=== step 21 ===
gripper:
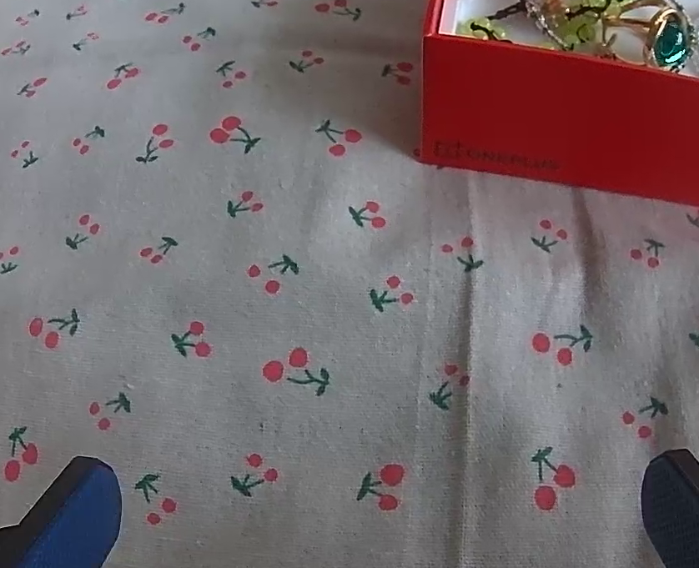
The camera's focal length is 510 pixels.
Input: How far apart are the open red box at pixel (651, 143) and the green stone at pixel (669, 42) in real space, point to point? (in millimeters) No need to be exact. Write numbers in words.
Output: Thirty-four millimetres.
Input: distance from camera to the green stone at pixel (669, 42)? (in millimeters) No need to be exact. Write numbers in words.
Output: One hundred sixty-three millimetres.
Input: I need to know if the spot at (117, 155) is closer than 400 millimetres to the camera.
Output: Yes.
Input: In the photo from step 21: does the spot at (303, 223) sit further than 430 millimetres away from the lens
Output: No.
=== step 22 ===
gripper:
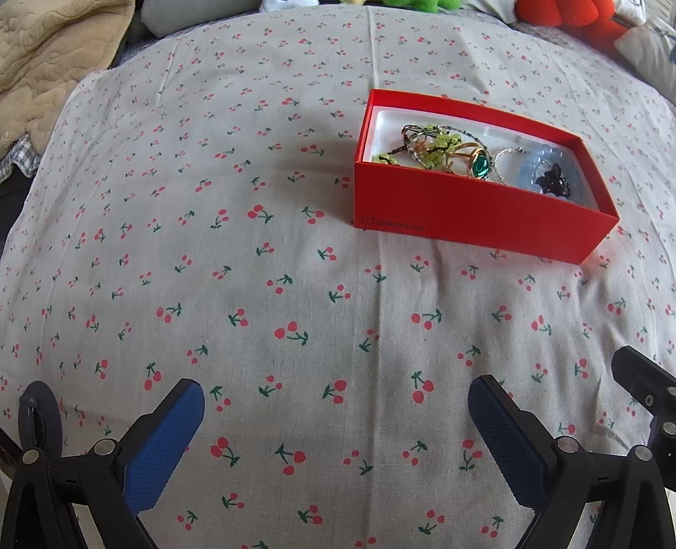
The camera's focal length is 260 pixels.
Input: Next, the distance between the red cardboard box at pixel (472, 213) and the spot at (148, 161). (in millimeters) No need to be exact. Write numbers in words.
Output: Two hundred ninety-seven millimetres.
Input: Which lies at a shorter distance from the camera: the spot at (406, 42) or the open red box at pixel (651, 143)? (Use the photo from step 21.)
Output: The open red box at pixel (651, 143).
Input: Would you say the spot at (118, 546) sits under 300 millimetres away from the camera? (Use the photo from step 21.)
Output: Yes.
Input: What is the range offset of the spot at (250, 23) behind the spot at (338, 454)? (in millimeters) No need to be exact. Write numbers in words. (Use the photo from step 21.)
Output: Seventy-three millimetres.
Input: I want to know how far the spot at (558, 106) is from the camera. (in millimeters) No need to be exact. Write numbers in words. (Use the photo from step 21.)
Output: One hundred sixty-six millimetres.
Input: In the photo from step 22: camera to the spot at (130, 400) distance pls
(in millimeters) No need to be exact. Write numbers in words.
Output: One hundred fifty-two millimetres.
